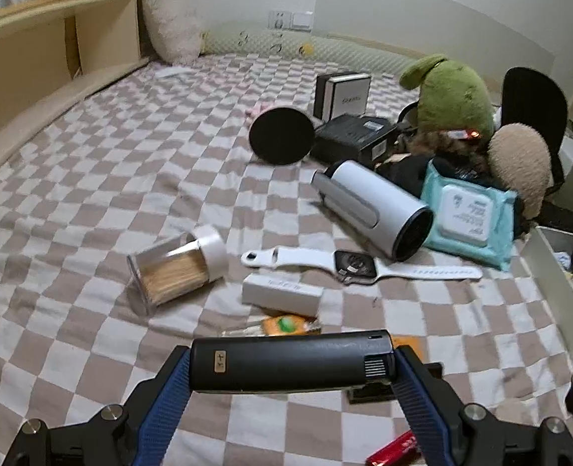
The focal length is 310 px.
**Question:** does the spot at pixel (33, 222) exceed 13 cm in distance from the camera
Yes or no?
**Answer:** Yes

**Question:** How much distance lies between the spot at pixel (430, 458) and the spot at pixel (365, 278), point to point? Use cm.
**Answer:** 22.7 cm

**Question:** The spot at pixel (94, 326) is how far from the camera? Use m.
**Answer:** 0.210 m

